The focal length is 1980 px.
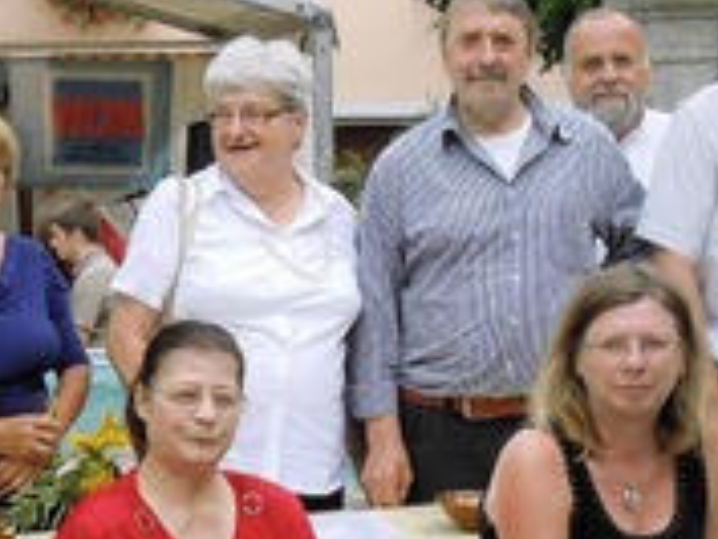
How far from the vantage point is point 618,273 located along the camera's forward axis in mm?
3611

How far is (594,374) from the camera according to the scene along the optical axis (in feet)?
11.7

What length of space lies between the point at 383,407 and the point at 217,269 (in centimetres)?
48

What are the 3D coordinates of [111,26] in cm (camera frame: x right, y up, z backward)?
(-163, 161, -1299)

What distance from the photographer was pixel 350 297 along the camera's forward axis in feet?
13.8

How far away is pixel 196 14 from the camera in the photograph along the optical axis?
30.7ft

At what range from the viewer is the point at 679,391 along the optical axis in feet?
11.9

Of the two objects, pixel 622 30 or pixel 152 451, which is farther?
pixel 622 30

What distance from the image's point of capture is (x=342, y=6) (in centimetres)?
1718

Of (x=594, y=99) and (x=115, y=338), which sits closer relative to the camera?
(x=115, y=338)

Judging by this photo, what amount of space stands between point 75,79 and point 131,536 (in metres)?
6.86

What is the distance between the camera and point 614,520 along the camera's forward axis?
3.56 meters

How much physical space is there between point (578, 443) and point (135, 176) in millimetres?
6781

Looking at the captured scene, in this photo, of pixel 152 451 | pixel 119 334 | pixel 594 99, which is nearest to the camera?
pixel 152 451

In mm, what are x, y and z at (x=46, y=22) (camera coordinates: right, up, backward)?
(-2438, 1935, -15345)

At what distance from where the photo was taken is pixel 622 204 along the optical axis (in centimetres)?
445

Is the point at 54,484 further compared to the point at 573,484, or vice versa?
the point at 54,484

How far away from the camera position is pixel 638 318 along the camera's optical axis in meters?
3.51

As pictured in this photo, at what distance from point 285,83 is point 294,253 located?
37cm

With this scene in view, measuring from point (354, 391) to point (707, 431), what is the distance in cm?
89

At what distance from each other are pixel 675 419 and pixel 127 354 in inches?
45.0

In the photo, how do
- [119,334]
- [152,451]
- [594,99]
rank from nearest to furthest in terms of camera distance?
[152,451]
[119,334]
[594,99]

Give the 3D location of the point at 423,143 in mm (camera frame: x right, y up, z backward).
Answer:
(138, 273, -4340)
